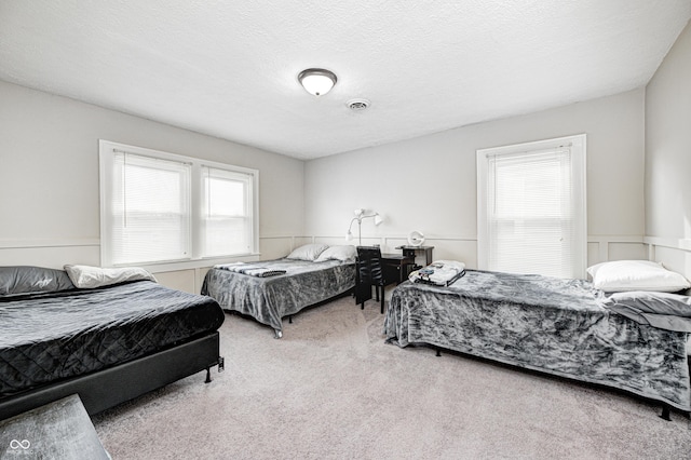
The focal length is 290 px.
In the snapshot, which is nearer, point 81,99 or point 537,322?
point 537,322

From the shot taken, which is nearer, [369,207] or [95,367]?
[95,367]

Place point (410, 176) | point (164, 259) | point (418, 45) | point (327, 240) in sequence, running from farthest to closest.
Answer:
point (327, 240)
point (410, 176)
point (164, 259)
point (418, 45)

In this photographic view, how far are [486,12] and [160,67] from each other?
8.26 feet

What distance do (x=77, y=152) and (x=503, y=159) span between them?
4.88m

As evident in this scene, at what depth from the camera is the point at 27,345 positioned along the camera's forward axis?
1.51m

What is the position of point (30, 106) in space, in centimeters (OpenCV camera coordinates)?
(-302, -119, 278)

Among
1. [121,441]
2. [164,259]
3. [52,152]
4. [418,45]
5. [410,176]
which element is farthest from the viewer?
[410,176]

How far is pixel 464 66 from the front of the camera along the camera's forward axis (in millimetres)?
2445

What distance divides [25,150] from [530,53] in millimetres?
4570

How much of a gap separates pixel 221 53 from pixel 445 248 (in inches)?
136

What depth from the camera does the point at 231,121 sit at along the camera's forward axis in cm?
365

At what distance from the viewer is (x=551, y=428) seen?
1.69 meters

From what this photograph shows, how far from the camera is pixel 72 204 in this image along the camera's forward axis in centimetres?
304

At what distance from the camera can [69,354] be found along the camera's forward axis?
1.61 metres

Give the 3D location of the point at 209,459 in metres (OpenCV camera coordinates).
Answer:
(-0.69, 1.17, 1.48)

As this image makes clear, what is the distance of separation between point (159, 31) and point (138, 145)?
6.42 feet

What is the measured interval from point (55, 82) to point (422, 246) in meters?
4.38

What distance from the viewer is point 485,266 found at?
3.81 metres

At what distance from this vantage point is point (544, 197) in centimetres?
342

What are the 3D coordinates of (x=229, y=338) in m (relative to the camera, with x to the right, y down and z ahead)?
(-1.24, 1.16, 3.09)

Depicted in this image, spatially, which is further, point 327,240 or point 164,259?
point 327,240

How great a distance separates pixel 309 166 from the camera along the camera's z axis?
572 centimetres
